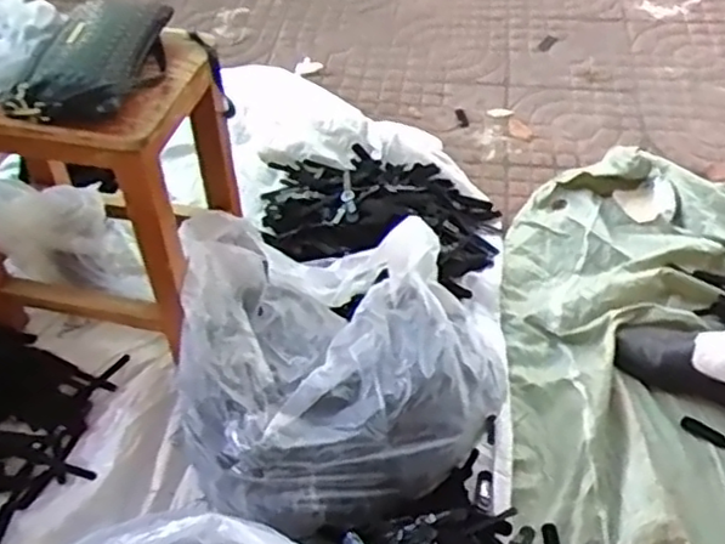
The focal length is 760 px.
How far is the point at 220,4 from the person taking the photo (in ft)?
5.38

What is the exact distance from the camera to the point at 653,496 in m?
0.85

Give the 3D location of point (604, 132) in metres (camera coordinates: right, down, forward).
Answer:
(0.430, -0.248, 1.359)

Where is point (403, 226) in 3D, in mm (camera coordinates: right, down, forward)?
(48, -53, 885)

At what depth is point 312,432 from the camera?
82.8 cm

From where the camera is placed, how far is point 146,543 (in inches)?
29.90

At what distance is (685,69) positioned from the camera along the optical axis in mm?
1474

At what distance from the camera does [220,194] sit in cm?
102.7

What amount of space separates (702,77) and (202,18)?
1.02m

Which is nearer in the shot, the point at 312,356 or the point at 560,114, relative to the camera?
the point at 312,356

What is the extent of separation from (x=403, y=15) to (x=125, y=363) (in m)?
1.02

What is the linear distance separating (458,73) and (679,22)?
1.593ft

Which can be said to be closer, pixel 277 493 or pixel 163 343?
pixel 277 493

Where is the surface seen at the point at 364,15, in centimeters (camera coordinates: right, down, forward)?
(0.5, -56.0, 164.9)

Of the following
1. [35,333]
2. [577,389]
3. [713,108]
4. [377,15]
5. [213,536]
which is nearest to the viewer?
[213,536]

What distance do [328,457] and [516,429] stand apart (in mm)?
266

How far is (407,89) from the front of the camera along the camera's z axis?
146.5cm

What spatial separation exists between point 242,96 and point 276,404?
663mm

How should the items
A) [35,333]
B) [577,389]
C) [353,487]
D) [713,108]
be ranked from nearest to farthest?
1. [353,487]
2. [577,389]
3. [35,333]
4. [713,108]

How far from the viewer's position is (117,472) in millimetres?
893

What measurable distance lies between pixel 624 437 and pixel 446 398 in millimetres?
231

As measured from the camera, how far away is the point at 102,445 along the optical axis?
92.6cm
